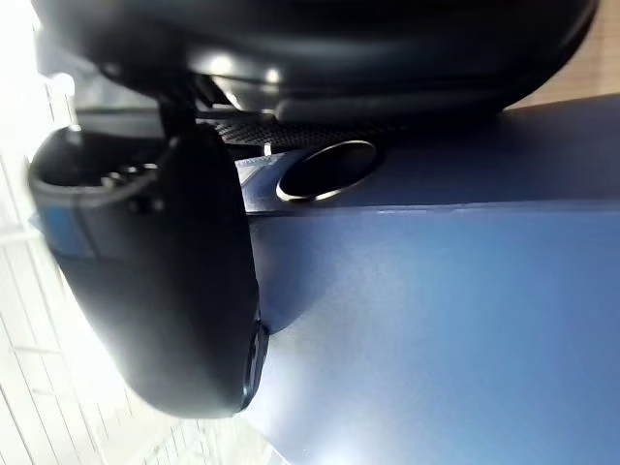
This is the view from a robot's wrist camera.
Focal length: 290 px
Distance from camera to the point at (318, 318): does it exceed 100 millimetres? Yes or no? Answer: No.
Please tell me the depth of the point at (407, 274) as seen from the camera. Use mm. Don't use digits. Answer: Fifty-six millimetres.
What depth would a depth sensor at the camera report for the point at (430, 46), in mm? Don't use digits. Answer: Fifty millimetres.
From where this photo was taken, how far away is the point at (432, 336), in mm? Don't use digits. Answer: Sixty-one millimetres.
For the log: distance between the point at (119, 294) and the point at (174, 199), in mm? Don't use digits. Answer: Nineteen millimetres.
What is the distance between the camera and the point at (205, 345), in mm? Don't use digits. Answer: Fifty-six millimetres.
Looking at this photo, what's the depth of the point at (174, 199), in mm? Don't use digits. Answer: Forty-three millimetres.
